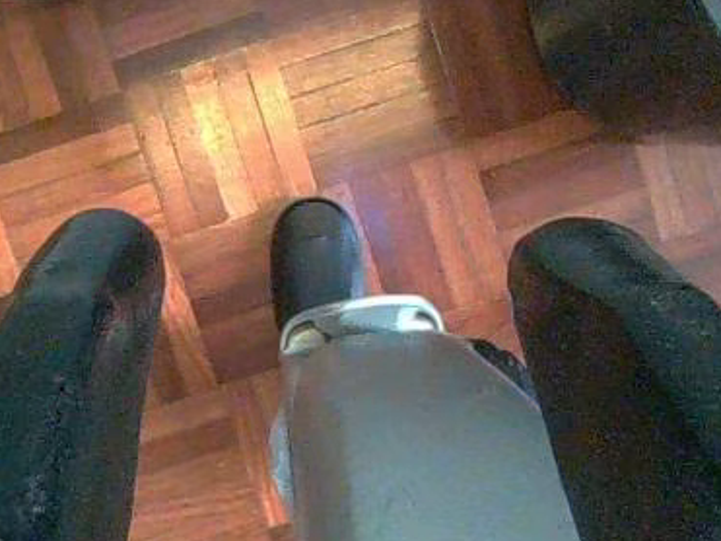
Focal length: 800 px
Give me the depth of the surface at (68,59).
It's roughly 0.598 m from the lens.
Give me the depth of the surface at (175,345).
It's roughly 0.637 m from the lens.
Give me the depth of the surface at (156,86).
It's roughly 0.607 m from the lens.
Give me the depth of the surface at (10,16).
It's roughly 0.588 m from the lens.
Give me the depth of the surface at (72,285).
It's roughly 0.077 m from the lens.
